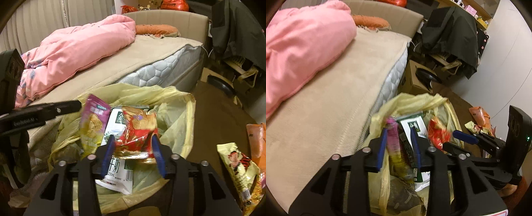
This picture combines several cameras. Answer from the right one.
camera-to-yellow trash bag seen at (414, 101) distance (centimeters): 23
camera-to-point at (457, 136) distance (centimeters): 17
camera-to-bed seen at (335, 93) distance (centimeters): 16
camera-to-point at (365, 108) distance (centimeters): 17
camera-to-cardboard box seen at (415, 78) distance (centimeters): 76
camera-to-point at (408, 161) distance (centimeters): 15
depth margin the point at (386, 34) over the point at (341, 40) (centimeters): 48
